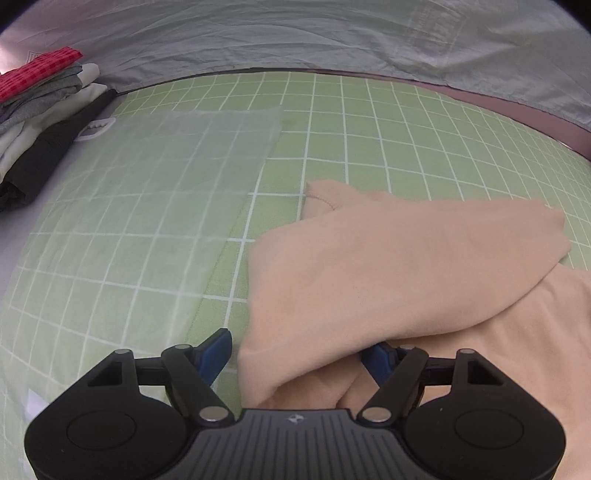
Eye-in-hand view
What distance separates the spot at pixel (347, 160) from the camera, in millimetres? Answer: 238 millimetres.
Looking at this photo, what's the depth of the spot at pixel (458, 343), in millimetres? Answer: 148 millimetres.
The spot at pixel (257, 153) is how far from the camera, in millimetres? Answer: 245 millimetres.
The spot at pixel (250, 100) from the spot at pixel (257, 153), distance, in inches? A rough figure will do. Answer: 5 inches.
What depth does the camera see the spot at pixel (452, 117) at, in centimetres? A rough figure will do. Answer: 29 centimetres.
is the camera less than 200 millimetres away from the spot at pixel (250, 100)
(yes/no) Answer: No.
